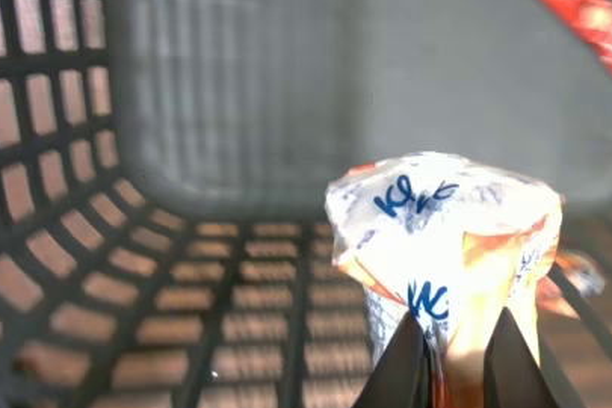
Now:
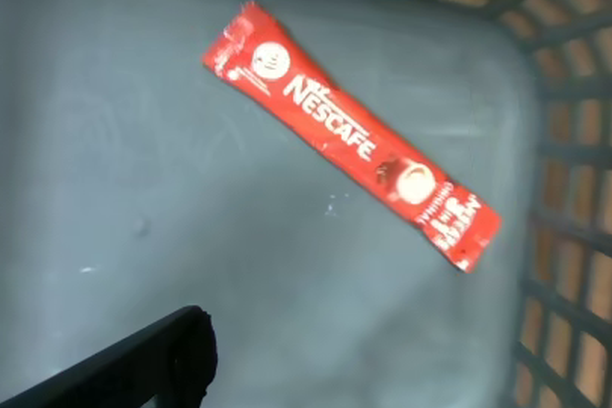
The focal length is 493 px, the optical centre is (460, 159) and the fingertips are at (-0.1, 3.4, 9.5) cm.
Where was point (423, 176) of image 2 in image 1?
[603, 12]
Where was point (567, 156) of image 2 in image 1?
out of view
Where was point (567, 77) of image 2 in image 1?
out of view
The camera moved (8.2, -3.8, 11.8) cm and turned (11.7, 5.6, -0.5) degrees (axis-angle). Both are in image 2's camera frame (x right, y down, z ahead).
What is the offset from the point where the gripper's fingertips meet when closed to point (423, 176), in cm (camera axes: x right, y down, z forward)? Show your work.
Match in image 1: (603, 12)
Lens distortion: small
Without the rotation = (603, 12) rotated by (-11.7, -5.6, 0.5) degrees = (548, 120)
Disparity in x = 548 − 423 = 125 px
Pixels from centre = 548 − 460 = 88 px
Depth = (focal length × move right − pixels from centre × move ahead) ÷ disparity = (493 × 8.2 − 88 × 11.8) ÷ 125 = (4042.6 − 1038.4) ÷ 125 = 3004.2 ÷ 125 = 24.0 cm
Right of the camera = (x − centre x) × depth ÷ focal length = (423 − 460) × 24.0 ÷ 493 = -1.8 cm
Down from the camera = (y − centre y) × depth ÷ focal length = (176 − 159) × 24.0 ÷ 493 = 0.8 cm
Offset = (right, down, depth) − fingertips = (-1.8, 0.8, 24.0) − (-0.1, 3.4, 9.5) = (-1.7, -2.6, 14.5) cm
Is that point where the fingertips would close? no
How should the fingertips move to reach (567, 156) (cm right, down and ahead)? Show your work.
Match in image 1: out of view, so can't triangulate
Estimated depth ≈ 22.6 cm
Right of the camera = (x − centre x) × depth ÷ focal length = (567 − 460) × 22.6 ÷ 493 = 4.9 cm
Down from the camera = (y − centre y) × depth ÷ focal length = (156 − 159) × 22.6 ÷ 493 = -0.1 cm
Offset = (right, down, depth) − fingertips = (4.9, -0.1, 22.6) − (-0.1, 3.4, 9.5) = (5.0, -3.5, 13.1) cm
Is that point where the fingertips would close? no
